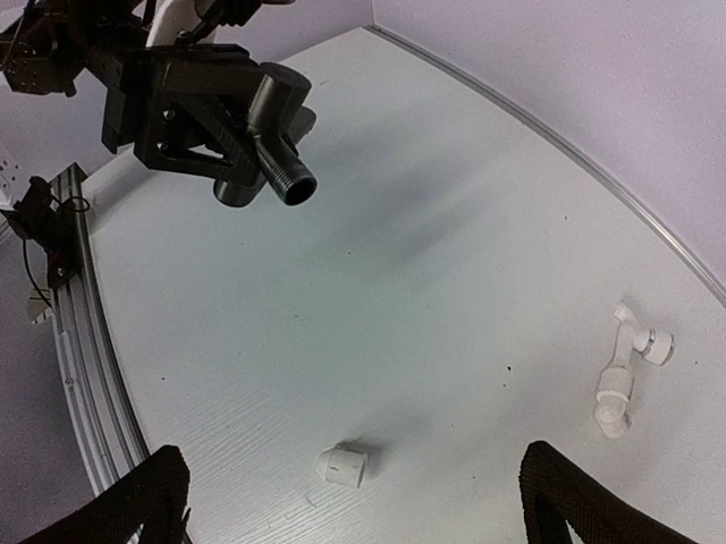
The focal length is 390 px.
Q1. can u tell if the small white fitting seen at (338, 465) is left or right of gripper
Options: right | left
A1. left

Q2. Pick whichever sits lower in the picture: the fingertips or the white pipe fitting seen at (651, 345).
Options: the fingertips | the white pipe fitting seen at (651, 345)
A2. the fingertips

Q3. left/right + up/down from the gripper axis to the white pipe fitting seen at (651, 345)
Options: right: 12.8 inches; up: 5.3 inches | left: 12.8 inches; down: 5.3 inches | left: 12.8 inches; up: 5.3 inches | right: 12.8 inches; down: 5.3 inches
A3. right: 12.8 inches; down: 5.3 inches

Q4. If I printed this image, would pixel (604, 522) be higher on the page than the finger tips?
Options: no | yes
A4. no

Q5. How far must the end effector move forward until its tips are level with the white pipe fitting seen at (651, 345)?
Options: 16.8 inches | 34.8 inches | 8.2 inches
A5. 8.2 inches

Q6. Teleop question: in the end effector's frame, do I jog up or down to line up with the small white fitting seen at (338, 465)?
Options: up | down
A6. down

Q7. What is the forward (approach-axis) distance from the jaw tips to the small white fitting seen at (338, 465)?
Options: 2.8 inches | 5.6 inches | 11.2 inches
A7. 5.6 inches

